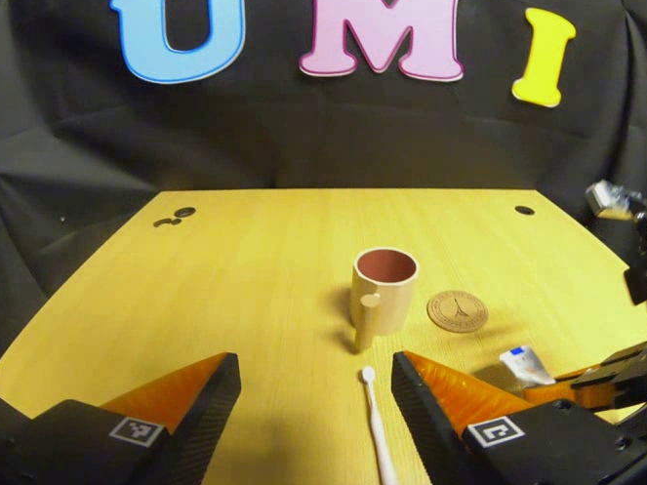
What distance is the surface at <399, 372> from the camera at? 0.139 m
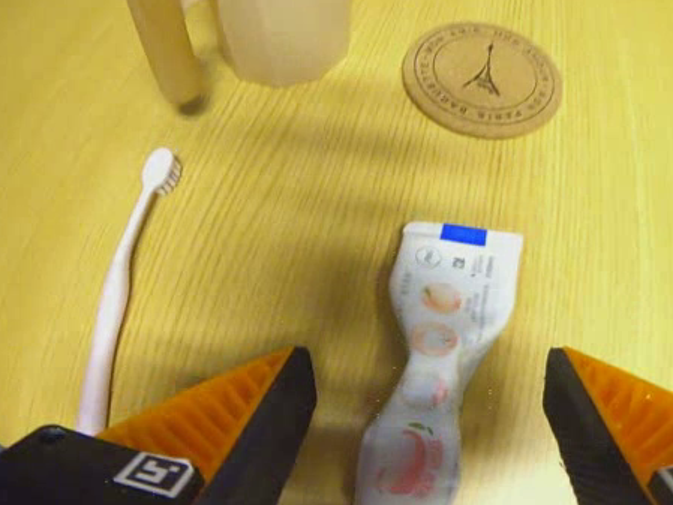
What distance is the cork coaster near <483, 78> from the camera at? 0.244 m
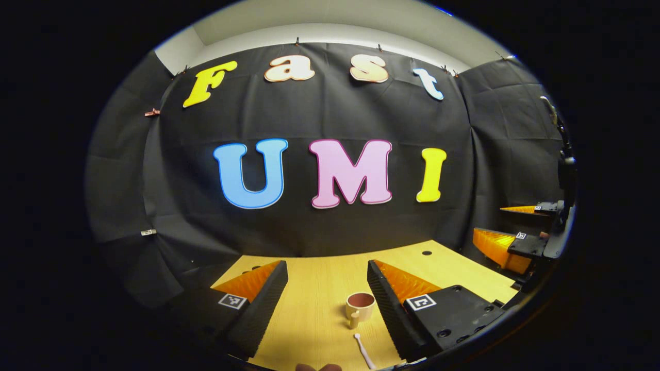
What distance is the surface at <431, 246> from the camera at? 0.741 m
